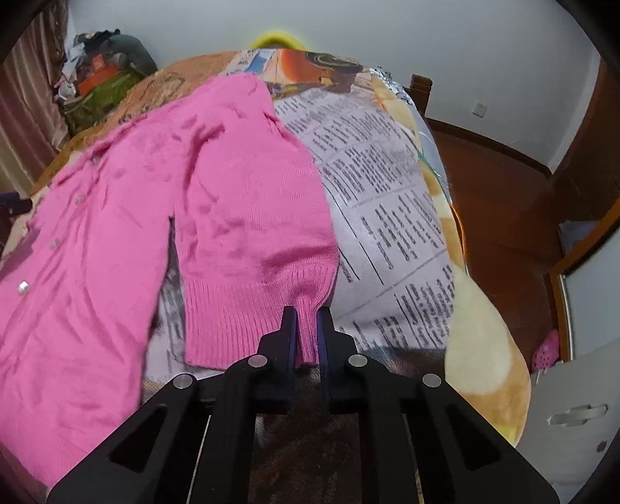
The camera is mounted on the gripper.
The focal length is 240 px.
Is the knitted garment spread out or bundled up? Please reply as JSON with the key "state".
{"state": "spread out"}
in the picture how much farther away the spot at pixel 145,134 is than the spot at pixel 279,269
Approximately 0.073 meters.
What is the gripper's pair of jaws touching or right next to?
The end of the pink sleeve
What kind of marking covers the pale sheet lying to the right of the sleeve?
It is covered in slanted blocks of dark printed text, like a newspaper page.
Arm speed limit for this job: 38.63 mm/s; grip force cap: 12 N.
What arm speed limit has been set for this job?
The arm speed limit is set to 38.63 mm/s.
